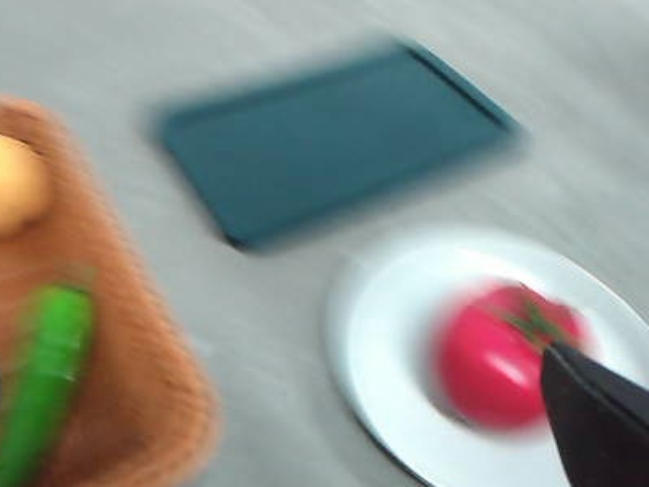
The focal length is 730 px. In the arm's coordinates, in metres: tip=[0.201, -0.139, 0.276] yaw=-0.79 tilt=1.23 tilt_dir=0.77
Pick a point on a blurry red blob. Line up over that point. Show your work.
Blurry red blob: pixel (496, 356)
Where the gripper would land: below the image
Gap right in the image ≈ 0.113 m
Gap up in the image ≈ 0.148 m
Image right, in the arm's axes = (cos(yaw), sin(yaw)) = (cos(-0.79), sin(-0.79)) = (0.704, -0.710)
Image up, in the arm's axes = (-sin(yaw), cos(yaw)) = (0.710, 0.704)
Move = gap right × image right + gap up × image up = 0.113 × (0.704, -0.710) + 0.148 × (0.710, 0.704) = (0.185, 0.024) m
Goal = tip + move = (0.201, -0.139) + (0.185, 0.024) = (0.386, -0.115) m
Length of the move = √(0.185² + 0.024²) = 0.187 m
Lined up already (within 0.02 m)? 0.187 ≥ 0.02, so no
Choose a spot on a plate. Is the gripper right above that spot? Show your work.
Plate: pixel (390, 337)
Where the gripper would land: below the image
Gap right in the image ≈ 0.075 m
Gap up in the image ≈ 0.204 m
Image right, in the arm's axes = (cos(yaw), sin(yaw)) = (cos(-0.79), sin(-0.79)) = (0.704, -0.710)
Image up, in the arm's axes = (-sin(yaw), cos(yaw)) = (0.710, 0.704)
Move = gap right × image right + gap up × image up = 0.075 × (0.704, -0.710) + 0.204 × (0.710, 0.704) = (0.198, 0.090) m
Goal = tip + move = (0.201, -0.139) + (0.198, 0.090) = (0.399, -0.049) m
Length of the move = √(0.198² + 0.090²) = 0.217 m
Lined up (within 0.02 m)? 0.217 ≥ 0.02, so no
